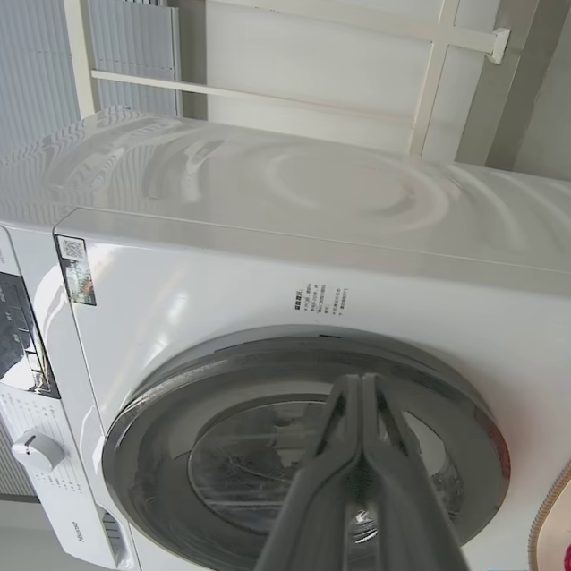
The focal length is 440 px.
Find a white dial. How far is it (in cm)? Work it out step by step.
Pixel: (36, 450)
Edges: (19, 438), (55, 465)
Span in the image = √((55 - 19)² + (465 - 438)²) = 45 px
True span ≈ 5.3 cm
Depth = focal length · true span / span in the image = 440 · 5.3 / 45 = 51.8 cm
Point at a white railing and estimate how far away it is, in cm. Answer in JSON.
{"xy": [438, 32], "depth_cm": 101.0}
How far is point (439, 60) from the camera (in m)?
1.034
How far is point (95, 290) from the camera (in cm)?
40.3
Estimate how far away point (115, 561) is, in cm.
67.0
